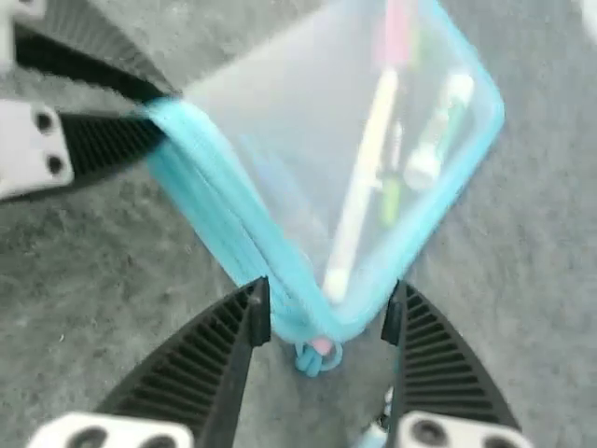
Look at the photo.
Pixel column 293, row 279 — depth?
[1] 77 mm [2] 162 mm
[2] 162 mm
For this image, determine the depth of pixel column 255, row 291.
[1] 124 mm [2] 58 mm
[1] 124 mm
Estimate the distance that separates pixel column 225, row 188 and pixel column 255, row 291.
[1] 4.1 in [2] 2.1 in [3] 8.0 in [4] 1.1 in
[2] 2.1 in
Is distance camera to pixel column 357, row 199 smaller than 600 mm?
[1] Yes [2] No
[1] Yes
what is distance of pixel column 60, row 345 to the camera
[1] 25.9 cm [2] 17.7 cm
[2] 17.7 cm
